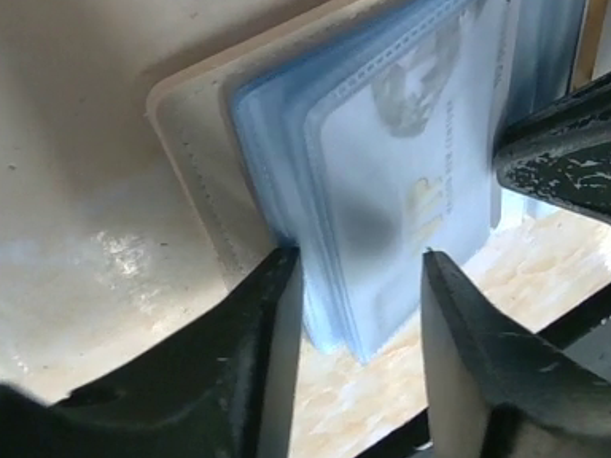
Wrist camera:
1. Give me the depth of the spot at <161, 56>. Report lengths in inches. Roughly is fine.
4 inches.
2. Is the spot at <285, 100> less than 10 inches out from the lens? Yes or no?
Yes.
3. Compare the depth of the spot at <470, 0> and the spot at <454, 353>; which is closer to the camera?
The spot at <454, 353>.
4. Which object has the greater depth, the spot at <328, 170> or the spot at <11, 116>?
The spot at <328, 170>.
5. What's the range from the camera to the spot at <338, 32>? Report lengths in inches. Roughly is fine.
5 inches.
